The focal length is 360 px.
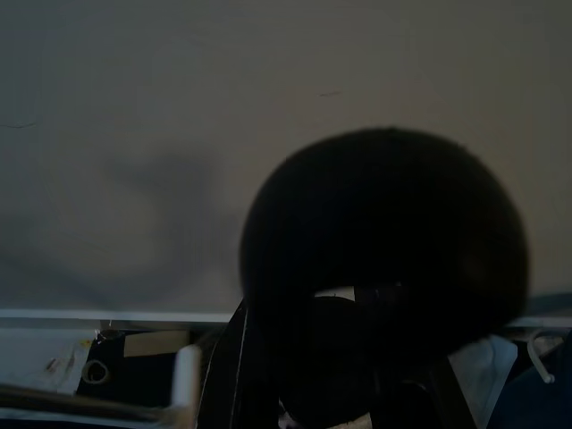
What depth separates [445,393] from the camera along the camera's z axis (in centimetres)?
6.5

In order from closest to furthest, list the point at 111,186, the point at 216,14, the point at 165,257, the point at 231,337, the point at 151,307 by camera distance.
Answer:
1. the point at 231,337
2. the point at 216,14
3. the point at 111,186
4. the point at 165,257
5. the point at 151,307

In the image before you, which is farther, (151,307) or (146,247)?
(151,307)

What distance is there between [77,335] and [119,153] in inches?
20.14

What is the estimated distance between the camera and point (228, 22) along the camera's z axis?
0.657ft

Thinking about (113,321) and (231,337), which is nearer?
(231,337)

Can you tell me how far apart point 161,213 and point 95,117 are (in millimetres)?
122

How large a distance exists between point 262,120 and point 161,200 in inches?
5.61

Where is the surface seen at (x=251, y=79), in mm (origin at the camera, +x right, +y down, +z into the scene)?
(-21, -84, 229)

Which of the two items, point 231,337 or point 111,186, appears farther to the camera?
point 111,186

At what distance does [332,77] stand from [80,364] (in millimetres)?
659

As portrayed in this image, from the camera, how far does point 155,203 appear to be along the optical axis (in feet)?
1.127

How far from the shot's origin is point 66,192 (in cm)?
33.3

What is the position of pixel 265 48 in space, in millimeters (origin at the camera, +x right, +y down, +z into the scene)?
(-11, -96, 212)

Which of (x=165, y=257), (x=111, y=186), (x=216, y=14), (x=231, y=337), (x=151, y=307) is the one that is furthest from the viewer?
(x=151, y=307)

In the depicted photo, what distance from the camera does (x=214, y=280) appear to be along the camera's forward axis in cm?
47.9

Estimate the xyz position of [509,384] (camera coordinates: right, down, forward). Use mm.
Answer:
(336, 259, 534)

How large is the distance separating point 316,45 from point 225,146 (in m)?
0.104

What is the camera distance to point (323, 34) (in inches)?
8.04

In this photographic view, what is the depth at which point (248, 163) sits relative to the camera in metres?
0.290

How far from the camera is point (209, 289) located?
19.93 inches

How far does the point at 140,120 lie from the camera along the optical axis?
0.853 ft

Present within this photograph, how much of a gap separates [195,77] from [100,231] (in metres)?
0.239
